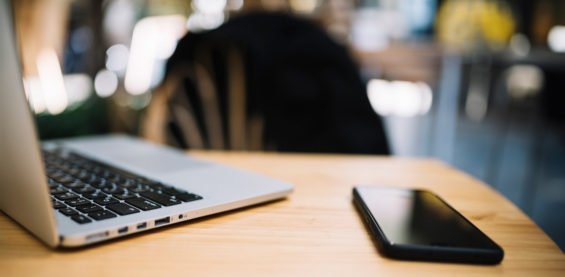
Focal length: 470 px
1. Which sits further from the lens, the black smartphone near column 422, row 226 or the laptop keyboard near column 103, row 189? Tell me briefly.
It's the laptop keyboard.
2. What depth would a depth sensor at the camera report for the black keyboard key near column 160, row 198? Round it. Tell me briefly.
34 cm or so.
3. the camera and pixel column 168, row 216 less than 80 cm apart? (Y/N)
Y.
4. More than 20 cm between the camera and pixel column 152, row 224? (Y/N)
Y.
